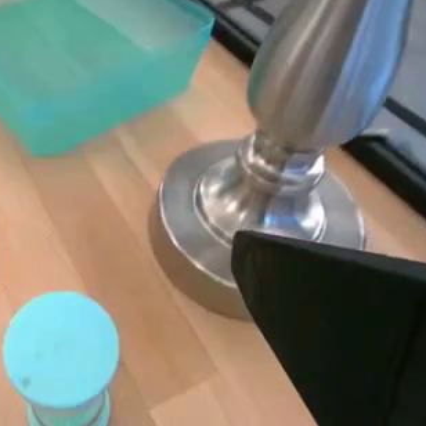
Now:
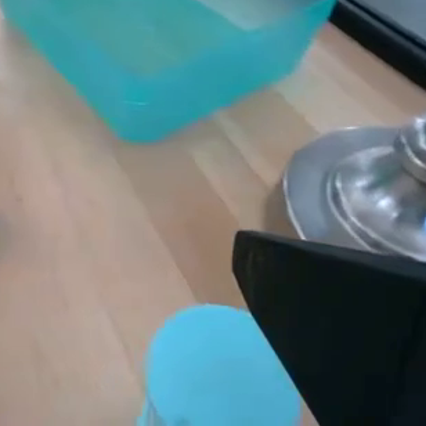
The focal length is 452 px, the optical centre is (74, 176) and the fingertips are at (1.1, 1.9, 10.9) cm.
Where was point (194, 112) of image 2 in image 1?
[97, 128]
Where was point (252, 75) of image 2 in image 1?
[148, 94]
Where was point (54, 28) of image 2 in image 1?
out of view
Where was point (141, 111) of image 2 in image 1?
[48, 129]
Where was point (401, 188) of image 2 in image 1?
[243, 193]
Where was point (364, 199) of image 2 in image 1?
[218, 204]
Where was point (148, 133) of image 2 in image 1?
[54, 147]
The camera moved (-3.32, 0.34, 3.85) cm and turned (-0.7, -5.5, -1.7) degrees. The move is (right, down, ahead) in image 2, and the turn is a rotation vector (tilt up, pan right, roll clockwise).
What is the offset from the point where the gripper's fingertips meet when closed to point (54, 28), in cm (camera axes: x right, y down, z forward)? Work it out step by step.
Same point in image 1: out of view, so can't triangulate
Depth ~ 34.2 cm
Right of the camera = (x - centre x) * depth / focal length = (54 - 74) * 34.2 / 452 = -1.5 cm
Down from the camera = (y - centre y) * depth / focal length = (28 - 176) * 34.2 / 452 = -11.2 cm
Offset = (right, down, depth) - fingertips = (-1.5, -11.2, 34.2) - (1.1, 1.9, 10.9) = (-2.6, -13.1, 23.3) cm
Would closing now pinch that exact spot? no
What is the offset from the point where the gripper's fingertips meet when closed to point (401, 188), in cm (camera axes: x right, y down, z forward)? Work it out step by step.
Same point in image 1: (243, 193)
Lens distortion: small
With the camera's turn undone = (243, 193) rotated by (0.7, 5.5, 1.7) degrees = (294, 194)
Shift in x = 294 - 401 = -107 px
Pixels from centre = 294 - 74 = 220 px
Depth = (focal length * move right - pixels from centre * move ahead) / shift = (452 * (-3.32) - 220 * 3.85) / (-107) = (-1500.64 - 847) / (-107) = -2347.64 / (-107) = 21.9 cm
Right of the camera ~ 16.0 cm
Down from the camera ~ 0.6 cm
Offset = (right, down, depth) - fingertips = (16.0, 0.6, 21.9) - (1.1, 1.9, 10.9) = (14.9, -1.3, 11.0) cm
Would closing now pinch that exact spot? no
